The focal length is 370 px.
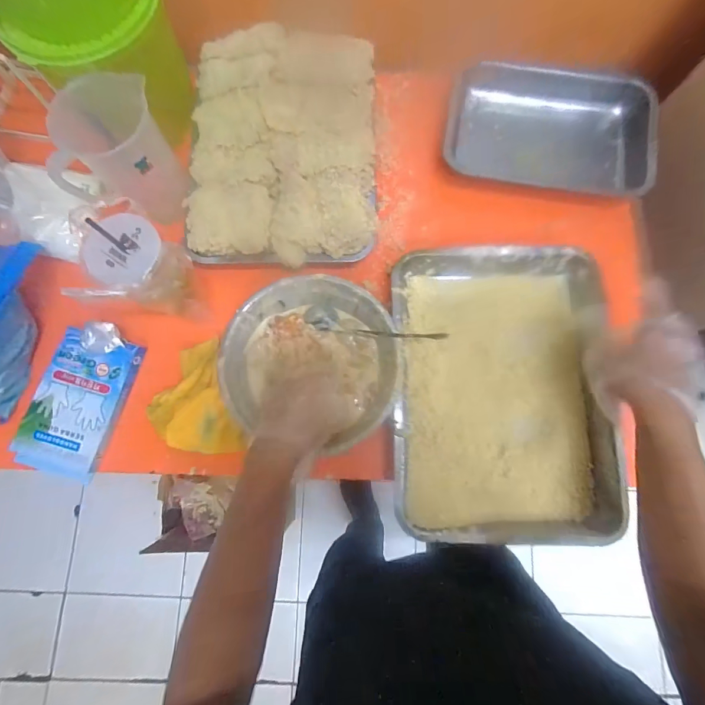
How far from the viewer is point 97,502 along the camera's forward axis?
54.68 inches

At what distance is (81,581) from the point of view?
53.21 inches

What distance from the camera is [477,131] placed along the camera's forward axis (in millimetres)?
620

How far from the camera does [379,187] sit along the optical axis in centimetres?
60.5

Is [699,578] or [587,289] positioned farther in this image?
[587,289]

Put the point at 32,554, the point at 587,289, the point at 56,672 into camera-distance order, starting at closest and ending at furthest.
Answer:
the point at 587,289, the point at 56,672, the point at 32,554

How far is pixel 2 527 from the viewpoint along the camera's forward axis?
1485 mm

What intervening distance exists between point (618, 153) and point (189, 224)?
0.682 metres

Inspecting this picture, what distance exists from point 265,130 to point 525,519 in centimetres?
63.8

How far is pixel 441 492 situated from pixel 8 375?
2.074 feet

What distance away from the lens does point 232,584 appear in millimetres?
342

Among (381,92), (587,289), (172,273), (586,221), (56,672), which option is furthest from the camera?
(56,672)

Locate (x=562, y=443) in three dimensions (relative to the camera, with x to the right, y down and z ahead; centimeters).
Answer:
(28.7, 12.4, 50.0)

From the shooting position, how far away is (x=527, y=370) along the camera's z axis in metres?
0.529

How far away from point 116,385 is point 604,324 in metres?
0.699

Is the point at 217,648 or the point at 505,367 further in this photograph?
the point at 505,367

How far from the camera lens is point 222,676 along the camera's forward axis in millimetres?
313

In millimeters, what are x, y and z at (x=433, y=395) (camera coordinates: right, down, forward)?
(111, 60, 506)

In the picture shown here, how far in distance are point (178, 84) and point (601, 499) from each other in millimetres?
867

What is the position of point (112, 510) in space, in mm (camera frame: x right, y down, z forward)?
(-937, 616, 1432)

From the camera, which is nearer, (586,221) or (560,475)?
(560,475)

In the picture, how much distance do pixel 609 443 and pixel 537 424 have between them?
0.275 ft

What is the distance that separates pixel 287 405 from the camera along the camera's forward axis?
38.6 centimetres
